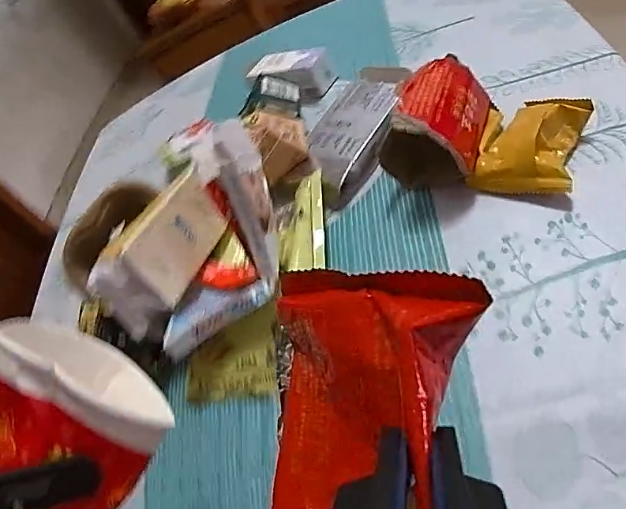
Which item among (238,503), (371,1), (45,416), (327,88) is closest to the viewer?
(45,416)

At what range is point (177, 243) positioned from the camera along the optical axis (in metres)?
0.303

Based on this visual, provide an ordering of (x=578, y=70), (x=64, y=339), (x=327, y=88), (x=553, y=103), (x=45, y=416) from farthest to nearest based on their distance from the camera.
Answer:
(x=327, y=88)
(x=578, y=70)
(x=553, y=103)
(x=64, y=339)
(x=45, y=416)

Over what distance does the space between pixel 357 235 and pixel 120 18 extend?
3.599 m

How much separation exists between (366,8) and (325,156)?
28.7 centimetres

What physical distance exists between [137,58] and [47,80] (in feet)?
2.989

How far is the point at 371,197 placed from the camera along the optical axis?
32.7 cm

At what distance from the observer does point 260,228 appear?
10.01 inches

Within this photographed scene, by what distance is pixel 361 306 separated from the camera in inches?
4.88

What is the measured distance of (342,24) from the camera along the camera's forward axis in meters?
0.517

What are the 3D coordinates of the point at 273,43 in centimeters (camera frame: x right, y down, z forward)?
(-6.0, -26.6, 57.0)

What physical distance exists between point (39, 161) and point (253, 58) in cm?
224.8

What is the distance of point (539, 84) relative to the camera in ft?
1.049

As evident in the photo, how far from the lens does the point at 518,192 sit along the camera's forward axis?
268 mm

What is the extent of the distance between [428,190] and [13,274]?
234.7 cm

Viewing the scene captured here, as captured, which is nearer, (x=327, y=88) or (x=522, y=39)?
(x=522, y=39)

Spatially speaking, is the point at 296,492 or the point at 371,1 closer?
the point at 296,492

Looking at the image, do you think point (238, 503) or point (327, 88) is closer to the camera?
point (238, 503)

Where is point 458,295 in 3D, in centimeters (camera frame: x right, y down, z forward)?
(3.7, 1.0, 11.8)

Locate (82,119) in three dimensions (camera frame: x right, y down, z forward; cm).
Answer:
(-144.1, -84.1, 265.1)

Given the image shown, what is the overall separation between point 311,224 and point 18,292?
2.278m

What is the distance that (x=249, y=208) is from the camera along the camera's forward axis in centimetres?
25.2

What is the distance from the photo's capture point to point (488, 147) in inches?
11.24
